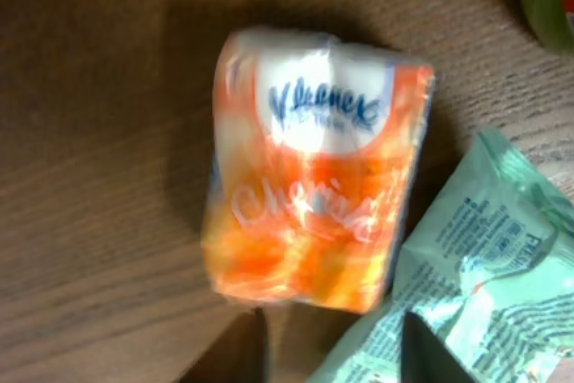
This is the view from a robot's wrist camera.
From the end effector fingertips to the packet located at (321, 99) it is 0.053 metres.
